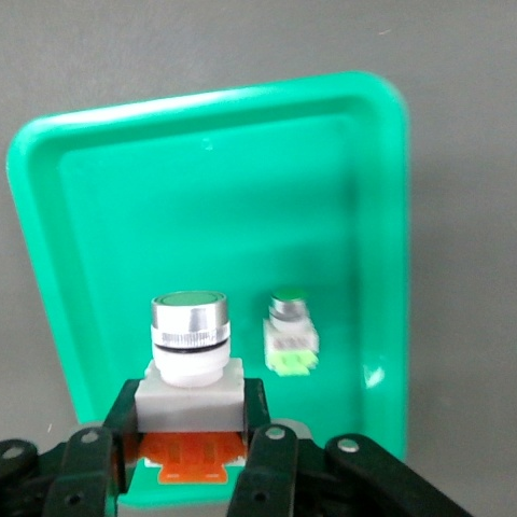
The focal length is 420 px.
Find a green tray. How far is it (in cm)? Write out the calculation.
Location: (245, 193)
Edge pixels: (33, 264), (407, 264)
Span in the image = 407 - 33 = 374 px
True span: about 26.5 cm
Depth = focal length * true span / span in the image = 420 * 26.5 / 374 = 29.8 cm
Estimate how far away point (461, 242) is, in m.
0.318
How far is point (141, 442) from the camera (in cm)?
14.4
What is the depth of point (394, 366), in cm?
32.0
